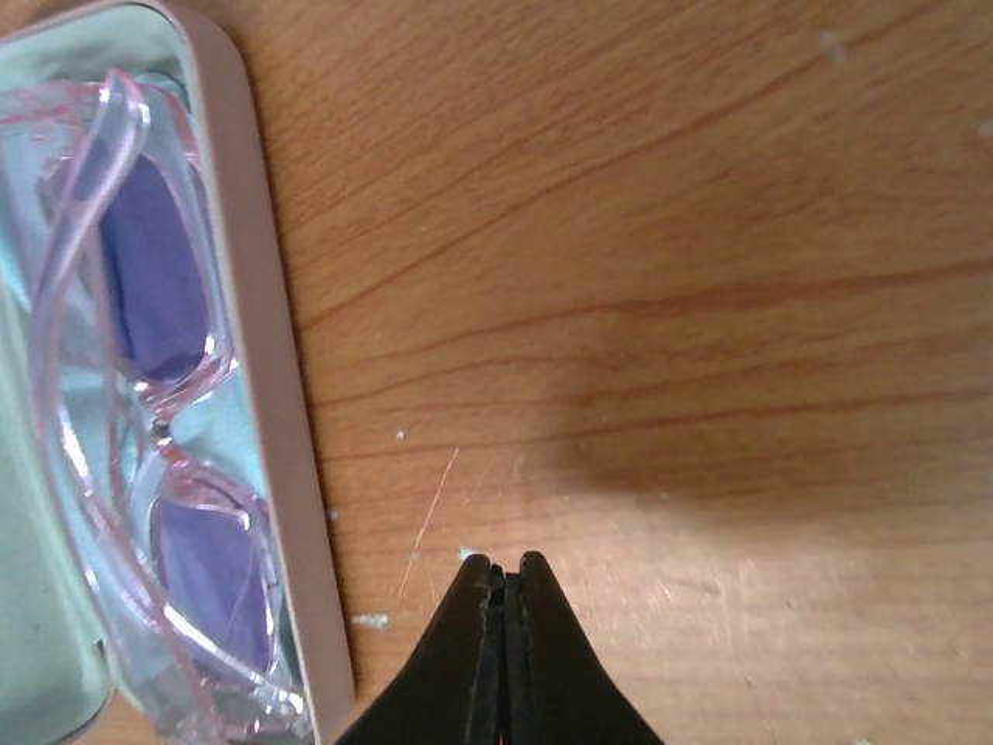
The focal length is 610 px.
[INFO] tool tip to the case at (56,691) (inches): 5.4
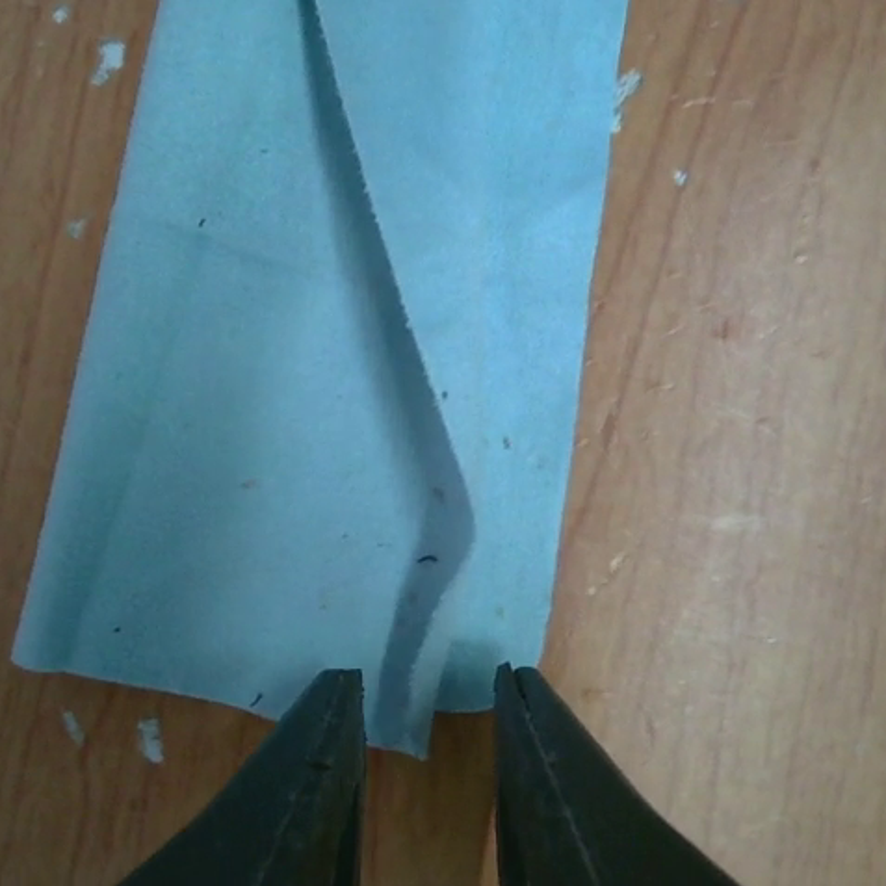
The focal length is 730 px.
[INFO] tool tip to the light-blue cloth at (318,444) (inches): 1.5
